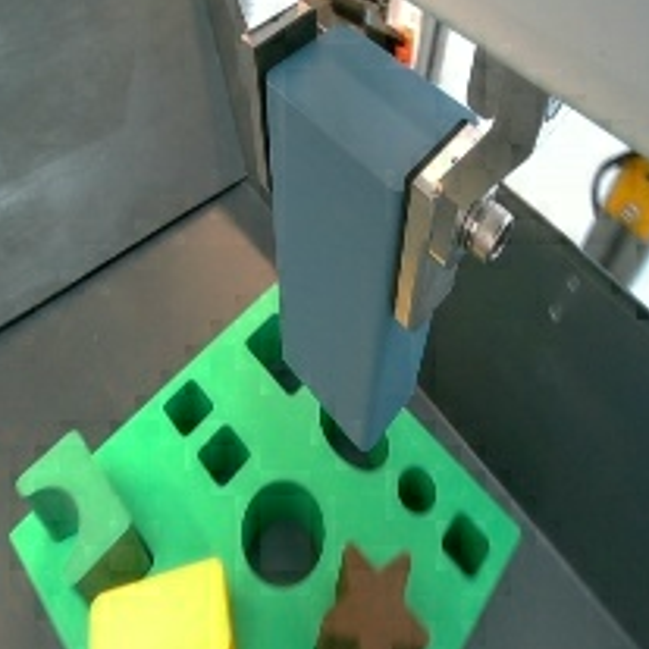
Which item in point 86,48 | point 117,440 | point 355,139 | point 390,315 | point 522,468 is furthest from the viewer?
point 86,48

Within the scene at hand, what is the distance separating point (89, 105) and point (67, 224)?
0.287 feet

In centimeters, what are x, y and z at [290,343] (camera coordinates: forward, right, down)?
(18.7, -1.3, 0.5)

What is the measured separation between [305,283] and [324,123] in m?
0.048

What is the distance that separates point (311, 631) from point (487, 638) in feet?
0.435

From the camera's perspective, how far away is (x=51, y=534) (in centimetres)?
29.0

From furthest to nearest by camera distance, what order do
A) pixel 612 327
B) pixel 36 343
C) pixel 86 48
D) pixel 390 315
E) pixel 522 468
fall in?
1. pixel 86 48
2. pixel 36 343
3. pixel 522 468
4. pixel 612 327
5. pixel 390 315

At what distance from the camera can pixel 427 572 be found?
30.2cm

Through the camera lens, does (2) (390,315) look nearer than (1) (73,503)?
Yes

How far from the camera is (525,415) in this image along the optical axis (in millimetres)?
360

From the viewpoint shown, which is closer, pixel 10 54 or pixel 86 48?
pixel 10 54

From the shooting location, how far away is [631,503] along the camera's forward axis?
0.318 meters

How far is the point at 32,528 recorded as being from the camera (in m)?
0.299

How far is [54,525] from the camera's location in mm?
285

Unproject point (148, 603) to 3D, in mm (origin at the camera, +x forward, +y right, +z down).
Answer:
(236, -85, 101)

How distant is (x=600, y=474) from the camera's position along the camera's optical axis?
0.329m

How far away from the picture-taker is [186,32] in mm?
501

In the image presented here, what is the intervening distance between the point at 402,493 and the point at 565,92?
30.9cm

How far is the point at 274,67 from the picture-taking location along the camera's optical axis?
0.130 meters

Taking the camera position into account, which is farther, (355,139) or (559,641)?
(559,641)

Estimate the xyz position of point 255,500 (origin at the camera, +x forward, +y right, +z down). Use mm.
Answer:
(322, -45, 87)

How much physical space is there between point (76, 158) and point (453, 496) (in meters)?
0.393

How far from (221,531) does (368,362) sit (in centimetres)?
19.3
